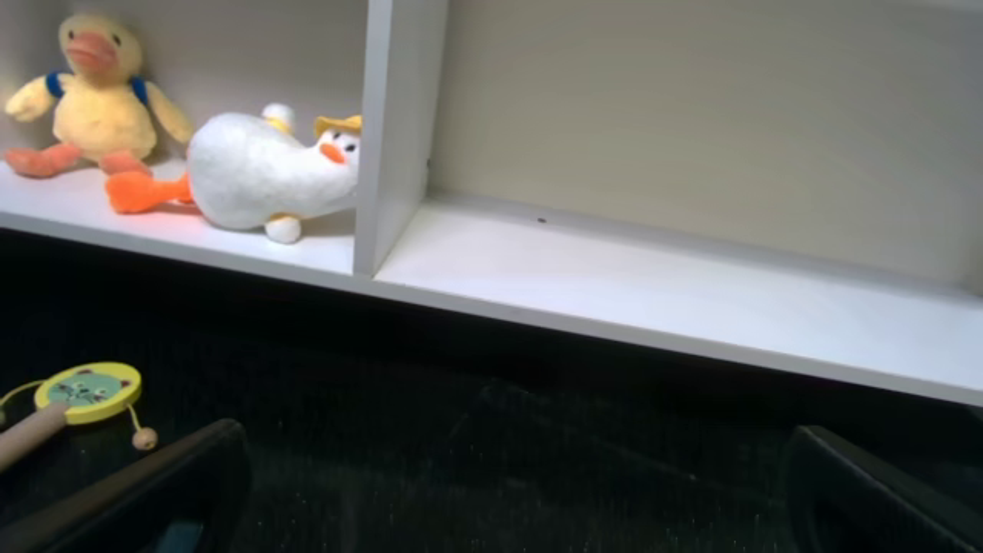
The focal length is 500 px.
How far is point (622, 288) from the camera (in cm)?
36.5
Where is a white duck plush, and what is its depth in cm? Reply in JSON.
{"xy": [268, 183], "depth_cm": 31.5}
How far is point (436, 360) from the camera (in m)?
0.394
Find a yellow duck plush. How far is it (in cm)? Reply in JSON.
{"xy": [103, 97], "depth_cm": 37.8}
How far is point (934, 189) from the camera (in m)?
0.470
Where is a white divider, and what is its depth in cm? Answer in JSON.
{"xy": [404, 51], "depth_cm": 28.9}
